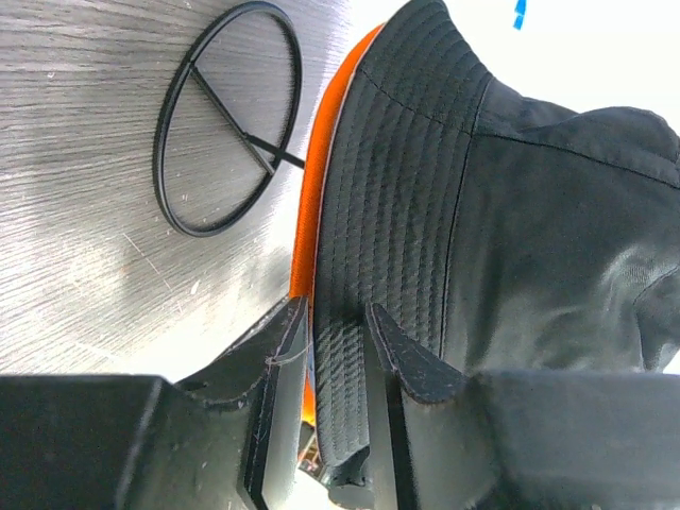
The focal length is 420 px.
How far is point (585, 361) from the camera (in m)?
0.175
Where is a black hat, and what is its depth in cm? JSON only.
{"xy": [508, 222], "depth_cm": 16.5}
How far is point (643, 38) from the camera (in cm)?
66.4
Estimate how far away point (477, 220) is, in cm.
16.6
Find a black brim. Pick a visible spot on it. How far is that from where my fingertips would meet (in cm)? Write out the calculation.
Where the fingertips would meet: at (334, 304), depth ~ 14.9 cm
Black brim: at (419, 84), depth ~ 16.9 cm
Ahead = object depth - fingertip depth = 16.9 - 14.9 = 2.0 cm
Right of the fingertips ~ 3.5 cm
Down from the fingertips ~ -8.8 cm
Straight-line distance = sqrt(ahead**2 + right**2 + down**2) = sqrt(2.0**2 + 3.5**2 + (-8.8)**2) = 9.7 cm
